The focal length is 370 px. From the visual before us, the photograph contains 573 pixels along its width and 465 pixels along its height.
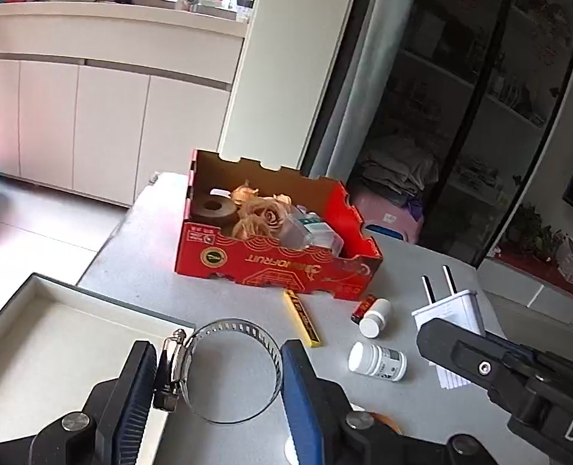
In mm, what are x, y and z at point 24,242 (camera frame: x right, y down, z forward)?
(-940, 23, 1093)

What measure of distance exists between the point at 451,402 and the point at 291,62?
0.92 m

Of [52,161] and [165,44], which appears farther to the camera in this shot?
[52,161]

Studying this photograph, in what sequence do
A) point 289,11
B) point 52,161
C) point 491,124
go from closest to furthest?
point 289,11
point 52,161
point 491,124

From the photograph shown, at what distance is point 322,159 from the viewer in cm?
109.8

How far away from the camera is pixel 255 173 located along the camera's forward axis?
0.67 m

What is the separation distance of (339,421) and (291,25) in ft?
3.46

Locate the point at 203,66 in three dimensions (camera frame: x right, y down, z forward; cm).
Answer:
(-25.1, -54.7, 110.2)

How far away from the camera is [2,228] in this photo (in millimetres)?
1099

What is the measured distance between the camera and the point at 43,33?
3.213ft

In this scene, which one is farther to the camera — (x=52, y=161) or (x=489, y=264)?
(x=489, y=264)

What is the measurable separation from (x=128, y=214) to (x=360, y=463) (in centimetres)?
56.5

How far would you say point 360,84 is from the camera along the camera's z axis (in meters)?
0.95

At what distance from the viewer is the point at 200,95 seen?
3.766ft

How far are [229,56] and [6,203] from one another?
108.7cm

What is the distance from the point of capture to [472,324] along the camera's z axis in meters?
0.15

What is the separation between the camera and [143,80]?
111.3 centimetres
